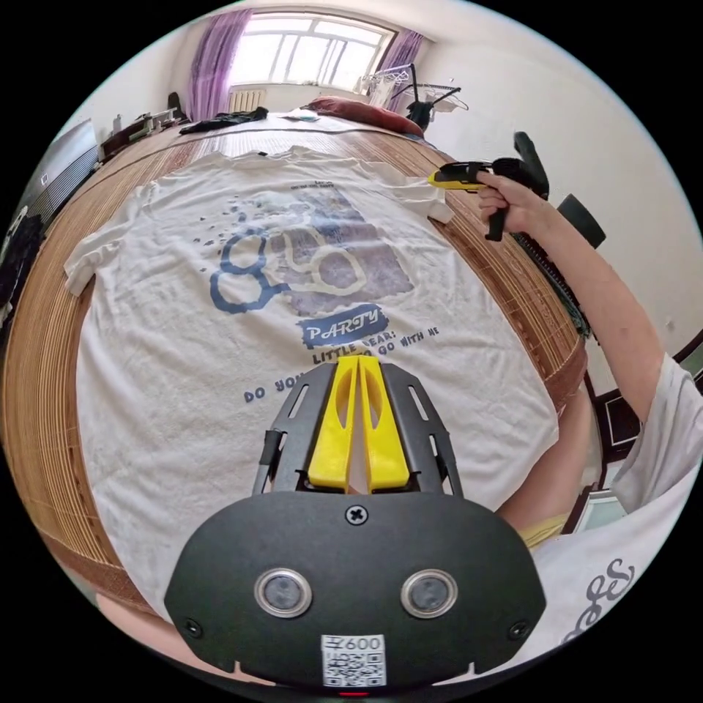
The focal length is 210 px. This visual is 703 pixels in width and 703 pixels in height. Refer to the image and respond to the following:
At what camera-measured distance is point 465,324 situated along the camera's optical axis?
0.783 ft

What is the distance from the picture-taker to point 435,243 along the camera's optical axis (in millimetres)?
297

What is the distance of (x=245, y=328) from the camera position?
0.524 feet

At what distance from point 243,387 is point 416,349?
0.528 ft

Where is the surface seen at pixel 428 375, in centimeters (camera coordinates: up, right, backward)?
(-1.7, 7.4, -19.9)

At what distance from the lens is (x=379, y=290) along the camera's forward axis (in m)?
0.221

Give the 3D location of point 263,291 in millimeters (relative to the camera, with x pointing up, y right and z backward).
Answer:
(63, -86, -179)

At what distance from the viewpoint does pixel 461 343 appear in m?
0.227

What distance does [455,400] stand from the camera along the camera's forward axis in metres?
0.196

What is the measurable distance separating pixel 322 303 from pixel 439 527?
0.616 feet

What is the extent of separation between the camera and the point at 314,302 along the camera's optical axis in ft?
0.628

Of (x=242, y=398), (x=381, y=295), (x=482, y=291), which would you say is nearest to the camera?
(x=242, y=398)

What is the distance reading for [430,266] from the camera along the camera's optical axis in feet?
0.873

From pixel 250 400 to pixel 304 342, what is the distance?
0.064 meters

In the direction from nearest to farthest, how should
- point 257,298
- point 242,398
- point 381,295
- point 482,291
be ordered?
point 242,398 < point 257,298 < point 381,295 < point 482,291

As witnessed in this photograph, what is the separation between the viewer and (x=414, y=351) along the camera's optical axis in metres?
0.202

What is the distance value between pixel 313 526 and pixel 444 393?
18.2cm

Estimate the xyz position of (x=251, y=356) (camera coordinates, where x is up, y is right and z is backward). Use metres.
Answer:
(0.001, -0.082, -0.154)

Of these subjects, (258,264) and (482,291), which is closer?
(258,264)

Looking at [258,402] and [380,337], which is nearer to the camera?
[258,402]

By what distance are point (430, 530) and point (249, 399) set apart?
0.141 metres

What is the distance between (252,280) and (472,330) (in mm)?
260

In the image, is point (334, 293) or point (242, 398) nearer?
point (242, 398)
